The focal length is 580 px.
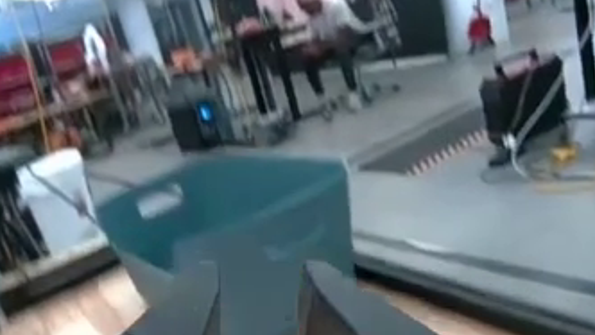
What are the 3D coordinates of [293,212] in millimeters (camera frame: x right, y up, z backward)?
(-5, -37, -490)

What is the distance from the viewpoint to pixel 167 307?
82 millimetres

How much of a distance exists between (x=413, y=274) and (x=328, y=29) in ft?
12.847

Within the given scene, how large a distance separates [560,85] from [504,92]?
1.008 feet

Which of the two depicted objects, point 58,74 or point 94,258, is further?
point 58,74

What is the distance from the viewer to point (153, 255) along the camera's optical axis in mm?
671

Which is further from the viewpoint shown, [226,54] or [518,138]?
[226,54]

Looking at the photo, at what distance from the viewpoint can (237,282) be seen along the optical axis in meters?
0.473

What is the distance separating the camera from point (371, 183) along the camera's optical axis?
321.8 centimetres

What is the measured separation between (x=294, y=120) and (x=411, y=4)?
1431 mm

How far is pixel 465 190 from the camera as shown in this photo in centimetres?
278.9

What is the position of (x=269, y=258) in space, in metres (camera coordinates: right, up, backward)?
(-0.024, -0.076, -0.483)

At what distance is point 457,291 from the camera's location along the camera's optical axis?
0.495 m

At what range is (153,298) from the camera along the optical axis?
58.8 centimetres

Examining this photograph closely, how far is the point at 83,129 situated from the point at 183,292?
179.66 inches

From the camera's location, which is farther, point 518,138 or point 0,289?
point 518,138

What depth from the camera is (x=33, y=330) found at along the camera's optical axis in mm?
636
